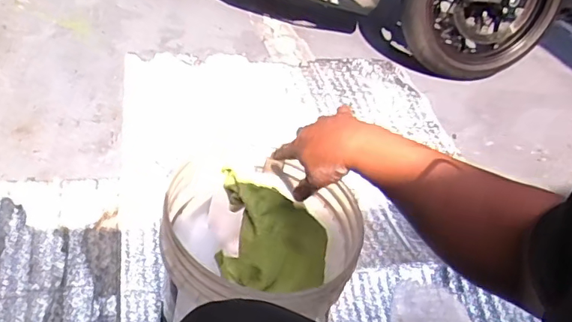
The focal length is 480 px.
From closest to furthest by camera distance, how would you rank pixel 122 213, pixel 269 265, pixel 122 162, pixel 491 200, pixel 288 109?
pixel 491 200 < pixel 269 265 < pixel 122 213 < pixel 122 162 < pixel 288 109

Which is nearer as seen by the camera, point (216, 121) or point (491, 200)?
point (491, 200)

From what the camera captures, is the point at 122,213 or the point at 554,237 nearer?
the point at 554,237

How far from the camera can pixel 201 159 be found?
124.4 centimetres

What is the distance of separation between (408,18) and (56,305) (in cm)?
148.9

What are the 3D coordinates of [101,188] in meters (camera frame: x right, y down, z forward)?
(-0.455, 0.067, 1.124)

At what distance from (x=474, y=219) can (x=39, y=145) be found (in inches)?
42.26

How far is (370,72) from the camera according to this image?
1.729 meters

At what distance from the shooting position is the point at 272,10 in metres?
1.969

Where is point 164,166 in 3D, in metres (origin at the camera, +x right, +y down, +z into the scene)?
(-0.318, 0.014, 1.210)

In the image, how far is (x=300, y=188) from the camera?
642 mm

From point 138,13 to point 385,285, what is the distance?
4.225 feet

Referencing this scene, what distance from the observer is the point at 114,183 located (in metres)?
1.140

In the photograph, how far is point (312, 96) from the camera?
5.120ft

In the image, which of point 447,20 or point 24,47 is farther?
point 447,20

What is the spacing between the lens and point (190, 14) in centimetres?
176.5

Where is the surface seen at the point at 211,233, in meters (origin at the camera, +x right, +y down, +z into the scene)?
(-0.139, 0.132, 0.865)

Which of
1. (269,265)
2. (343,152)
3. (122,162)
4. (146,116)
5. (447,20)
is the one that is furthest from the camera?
(447,20)

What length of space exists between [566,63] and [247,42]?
1258 mm

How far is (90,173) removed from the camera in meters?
1.159

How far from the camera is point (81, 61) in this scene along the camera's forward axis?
146.6cm

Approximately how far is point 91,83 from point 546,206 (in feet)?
4.163

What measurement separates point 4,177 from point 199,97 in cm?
59.1
